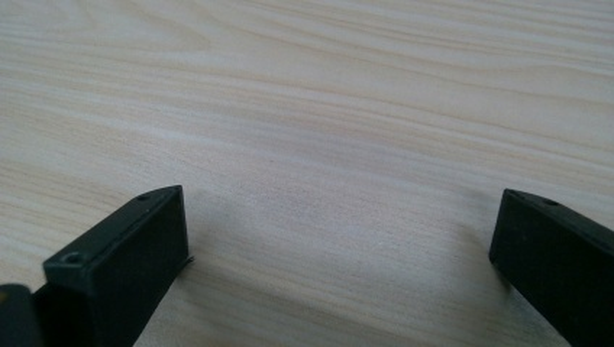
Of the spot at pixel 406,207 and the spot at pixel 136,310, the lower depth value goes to the spot at pixel 136,310.
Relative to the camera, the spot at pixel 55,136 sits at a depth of 11.8 centimeters.
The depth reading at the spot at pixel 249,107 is 12.5 centimeters.
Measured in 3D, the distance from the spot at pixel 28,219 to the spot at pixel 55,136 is 3.3 centimeters.
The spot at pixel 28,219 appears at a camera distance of 10.4 centimeters.
